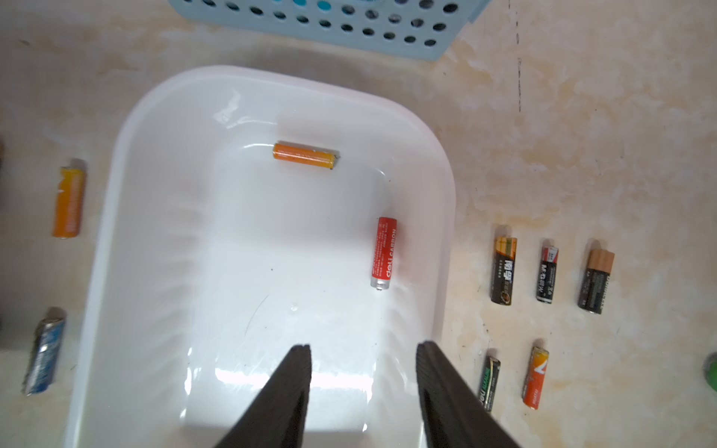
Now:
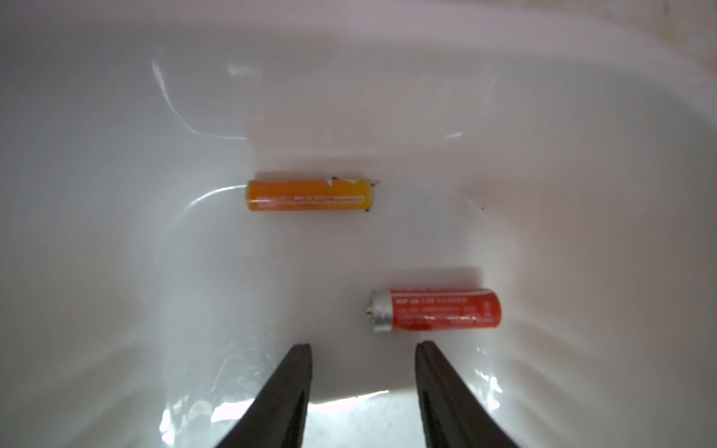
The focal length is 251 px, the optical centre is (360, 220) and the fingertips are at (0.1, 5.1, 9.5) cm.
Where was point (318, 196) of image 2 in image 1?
[308, 156]
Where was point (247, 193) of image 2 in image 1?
[273, 148]
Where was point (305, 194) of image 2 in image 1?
[301, 154]
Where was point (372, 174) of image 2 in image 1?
[336, 151]
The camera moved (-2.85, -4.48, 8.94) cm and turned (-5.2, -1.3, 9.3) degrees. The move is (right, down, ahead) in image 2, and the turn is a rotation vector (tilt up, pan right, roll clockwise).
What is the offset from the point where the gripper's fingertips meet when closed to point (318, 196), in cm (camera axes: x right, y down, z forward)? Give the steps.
In image 1: (308, 156)
Lens distortion: small, but non-square pixels can throw off triangulation
Estimated depth ≈ 8.7 cm
Right of the camera = (x - centre x) * depth / focal length = (318 - 360) * 8.7 / 251 = -1.5 cm
Down from the camera = (y - centre y) * depth / focal length = (196 - 220) * 8.7 / 251 = -0.8 cm
From the fingertips = (right, down, depth) - fingertips = (-1.5, -0.8, 8.7) - (0.1, 5.1, 9.5) = (-1.6, -5.9, -0.8) cm
If I closed now, would that point be between the fingertips? no
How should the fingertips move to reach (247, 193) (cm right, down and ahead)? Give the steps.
In image 1: (273, 148)
Lens distortion: small, but non-square pixels can throw off triangulation
Estimated depth ≈ 8.6 cm
Right of the camera = (x - centre x) * depth / focal length = (247 - 360) * 8.6 / 251 = -3.9 cm
Down from the camera = (y - centre y) * depth / focal length = (193 - 220) * 8.6 / 251 = -0.9 cm
From the fingertips = (right, down, depth) - fingertips = (-3.9, -0.9, 8.6) - (0.1, 5.1, 9.5) = (-4.0, -6.0, -0.9) cm
If I closed now, would that point be between the fingertips? no
